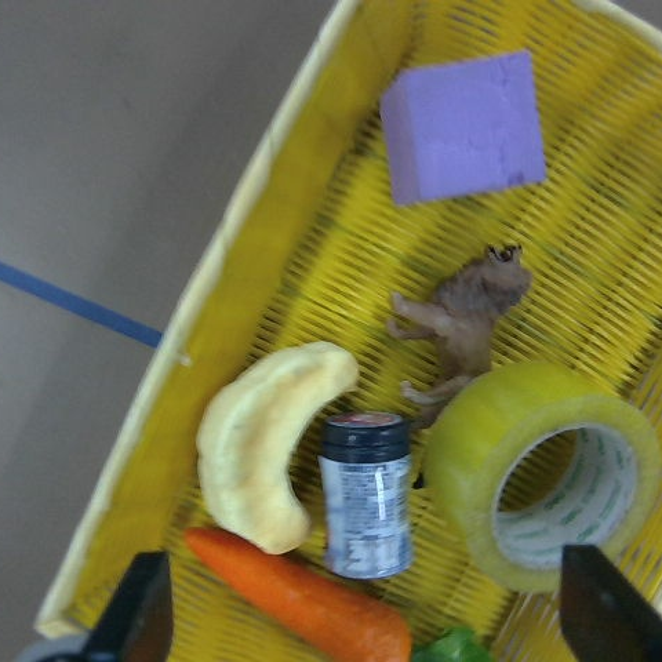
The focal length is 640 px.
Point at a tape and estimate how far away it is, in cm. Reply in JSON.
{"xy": [542, 462], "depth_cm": 38.5}
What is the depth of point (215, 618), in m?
0.370
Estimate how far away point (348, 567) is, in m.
0.333
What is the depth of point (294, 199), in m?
0.329
